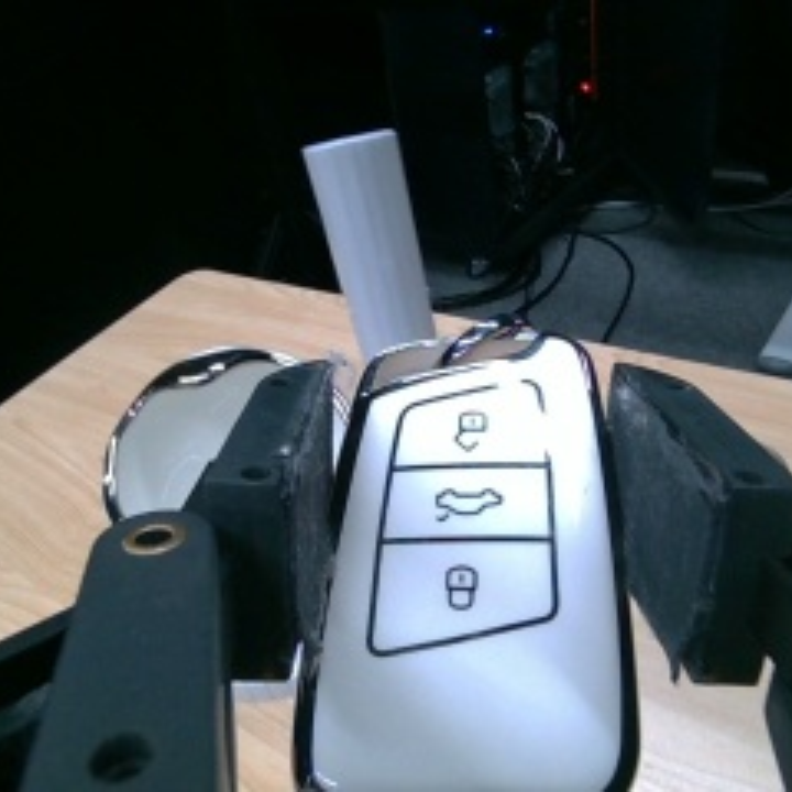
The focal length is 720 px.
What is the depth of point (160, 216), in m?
1.412
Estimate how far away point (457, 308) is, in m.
1.787
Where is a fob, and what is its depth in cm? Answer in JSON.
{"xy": [466, 678], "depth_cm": 8.3}
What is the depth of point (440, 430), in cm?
10.8
